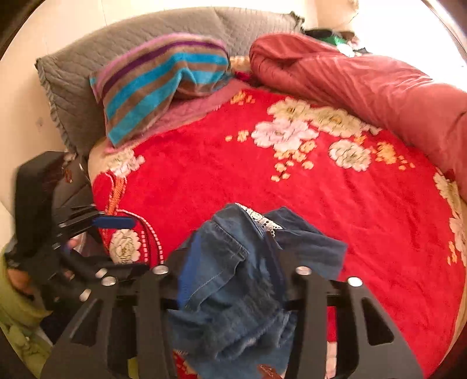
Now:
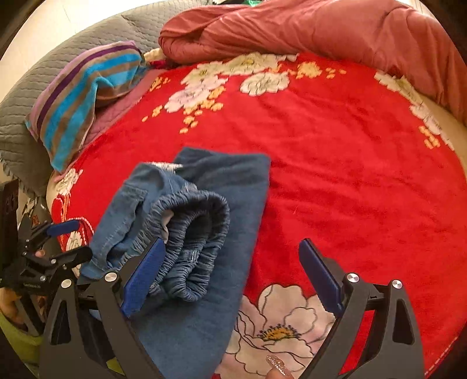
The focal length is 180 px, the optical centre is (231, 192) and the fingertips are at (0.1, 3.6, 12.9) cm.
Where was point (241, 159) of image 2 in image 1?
[330, 244]
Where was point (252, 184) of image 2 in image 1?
[332, 267]
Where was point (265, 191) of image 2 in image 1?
[339, 274]
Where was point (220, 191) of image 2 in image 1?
[308, 264]
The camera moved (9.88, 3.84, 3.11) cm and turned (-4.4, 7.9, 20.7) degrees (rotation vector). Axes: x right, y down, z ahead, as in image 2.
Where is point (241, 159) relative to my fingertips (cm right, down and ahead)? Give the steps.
Same point in image 1: (330, 244)
Lens distortion: too large to triangulate
Depth by eye: about 18.4 cm
Right of the camera = (x - centre x) * depth / focal length = (241 - 231) * 18.4 / 180 = 1.0 cm
Down from the camera = (y - centre y) * depth / focal length = (159 - 192) * 18.4 / 180 = -3.4 cm
Offset = (right, down, depth) - fingertips = (1.0, -3.4, 18.4) - (0.1, 3.6, 12.9) = (0.9, -7.0, 5.5) cm
Would closing now pinch that exact spot? no
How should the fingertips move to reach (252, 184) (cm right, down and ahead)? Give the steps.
Same point in image 1: (332, 267)
Lens distortion: too large to triangulate
Depth by eye: about 17.4 cm
Right of the camera = (x - centre x) * depth / focal length = (252 - 231) * 17.4 / 180 = 2.0 cm
Down from the camera = (y - centre y) * depth / focal length = (184 - 192) * 17.4 / 180 = -0.8 cm
Offset = (right, down, depth) - fingertips = (2.0, -0.8, 17.4) - (0.1, 3.6, 12.9) = (1.9, -4.4, 4.5) cm
Would closing now pinch that exact spot? no
